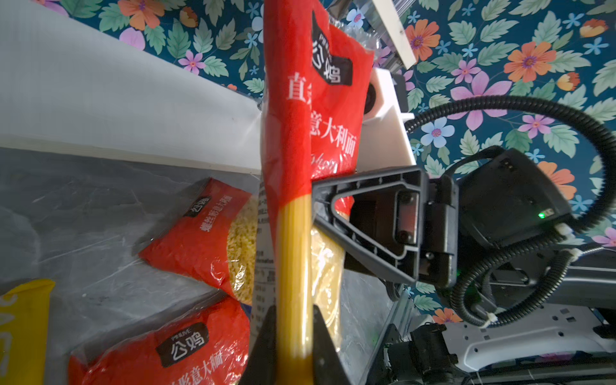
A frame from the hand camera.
Input: To drag the red spaghetti pack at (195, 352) toward the centre of the photo, which way should it be pulled, left or right?
Output: Right.
Input: If this image were displayed normally, would the red spaghetti pack show up on the left or right half?
Output: Left.
